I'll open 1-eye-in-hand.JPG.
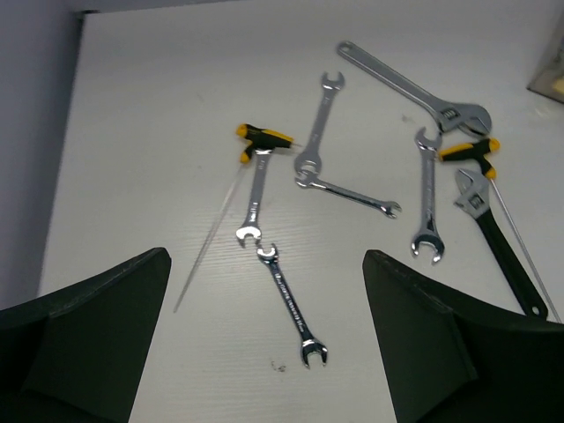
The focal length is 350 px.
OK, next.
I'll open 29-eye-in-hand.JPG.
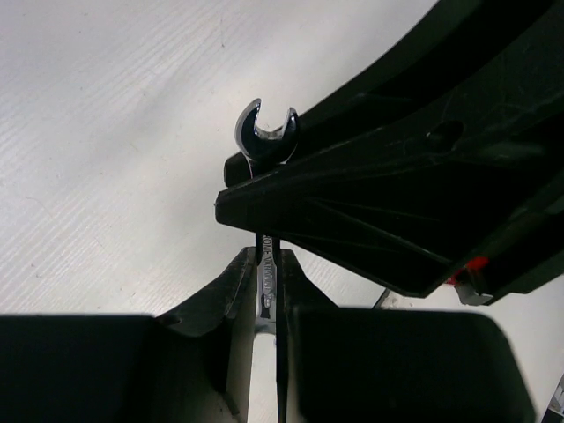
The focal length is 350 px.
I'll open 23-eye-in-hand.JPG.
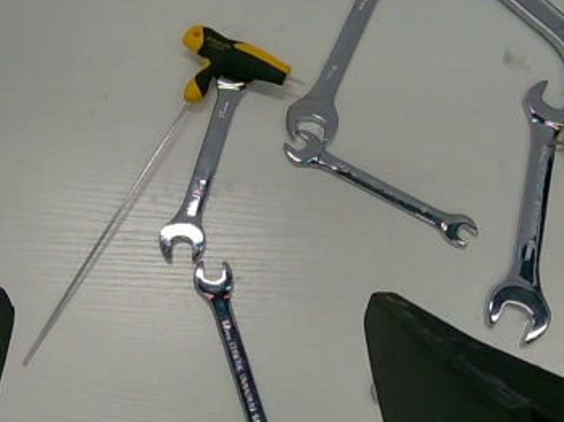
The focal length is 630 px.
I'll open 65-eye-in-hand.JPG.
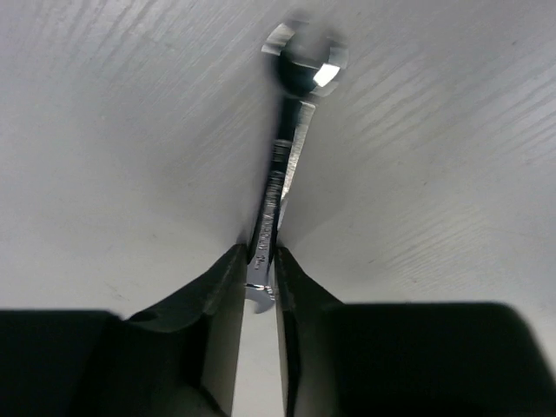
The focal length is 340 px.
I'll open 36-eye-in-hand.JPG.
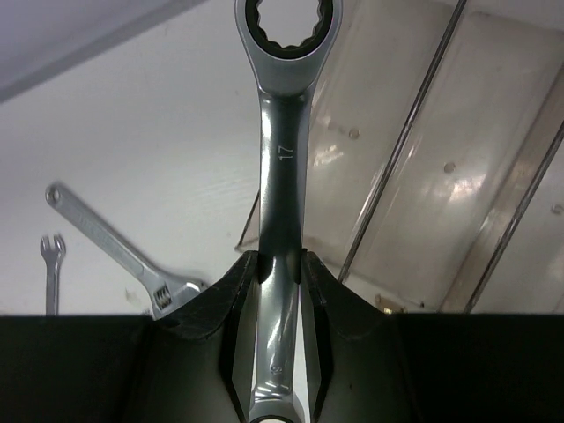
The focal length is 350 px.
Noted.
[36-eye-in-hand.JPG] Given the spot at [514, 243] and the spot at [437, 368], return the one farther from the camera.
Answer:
The spot at [514, 243].
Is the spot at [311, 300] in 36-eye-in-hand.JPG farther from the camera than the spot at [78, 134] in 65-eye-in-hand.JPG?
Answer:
No.
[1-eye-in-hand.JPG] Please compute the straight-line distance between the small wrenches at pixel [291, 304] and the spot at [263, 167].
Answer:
17.8 cm.
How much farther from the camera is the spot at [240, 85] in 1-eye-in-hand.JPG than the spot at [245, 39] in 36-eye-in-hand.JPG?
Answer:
37.9 cm.
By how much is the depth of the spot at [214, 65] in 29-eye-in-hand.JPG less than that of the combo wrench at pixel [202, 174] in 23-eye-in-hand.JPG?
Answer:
15.7 cm.
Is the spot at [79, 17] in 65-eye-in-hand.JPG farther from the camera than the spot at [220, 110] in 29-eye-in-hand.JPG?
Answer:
No.
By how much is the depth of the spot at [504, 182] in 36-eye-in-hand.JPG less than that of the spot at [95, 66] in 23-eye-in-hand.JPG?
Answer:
18.1 cm.
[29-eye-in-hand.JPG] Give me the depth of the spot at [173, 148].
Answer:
24.8 cm.
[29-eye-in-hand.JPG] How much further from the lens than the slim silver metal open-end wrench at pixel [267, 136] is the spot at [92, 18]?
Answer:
10.2 cm.
